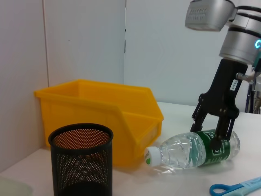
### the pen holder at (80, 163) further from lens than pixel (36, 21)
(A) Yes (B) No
(B)

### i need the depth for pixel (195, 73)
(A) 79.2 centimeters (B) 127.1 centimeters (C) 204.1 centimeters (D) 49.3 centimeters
(A)

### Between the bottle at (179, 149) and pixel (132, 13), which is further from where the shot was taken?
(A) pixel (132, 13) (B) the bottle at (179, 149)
(A)

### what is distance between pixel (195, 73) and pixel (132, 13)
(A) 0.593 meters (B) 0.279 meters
(B)

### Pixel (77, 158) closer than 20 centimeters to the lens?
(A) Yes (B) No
(B)

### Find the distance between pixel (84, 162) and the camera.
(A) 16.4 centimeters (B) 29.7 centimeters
(B)

